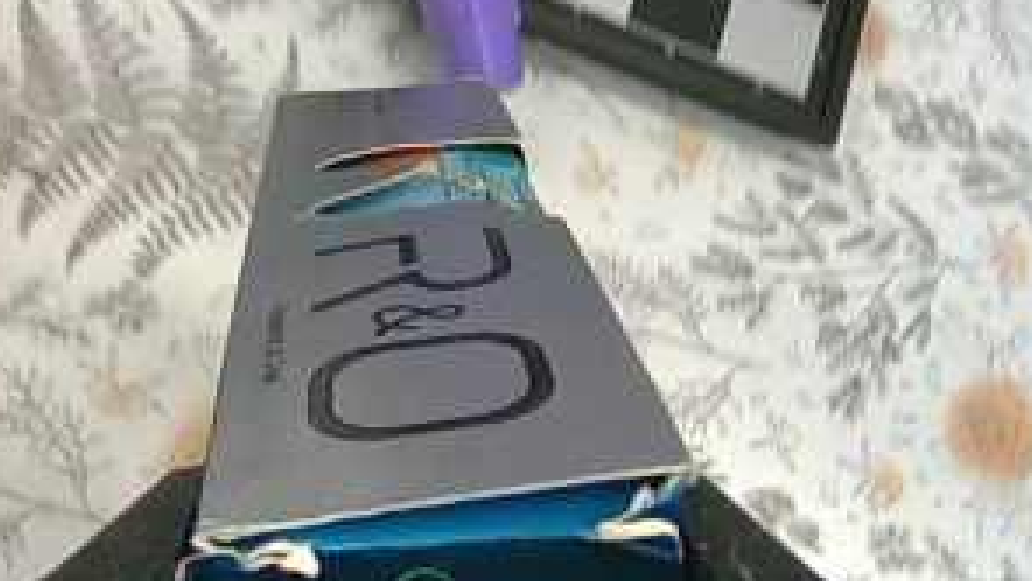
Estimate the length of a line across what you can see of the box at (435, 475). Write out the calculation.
Physical span ≈ 4.5 cm
Endpoints: (204, 475), (690, 475)
Span in the image = 690 - 204 = 486 px
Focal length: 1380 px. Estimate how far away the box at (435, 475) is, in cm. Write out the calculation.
Depth = focal length · physical span / span in the image = 1380 · 4.5 / 486 = 12.8 cm
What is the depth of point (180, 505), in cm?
13.2
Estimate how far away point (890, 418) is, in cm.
49.9
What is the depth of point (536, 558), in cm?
11.8
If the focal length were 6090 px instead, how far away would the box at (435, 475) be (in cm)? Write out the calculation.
Depth = focal length · physical span / span in the image = 6090 · 4.5 / 486 = 56.4 cm
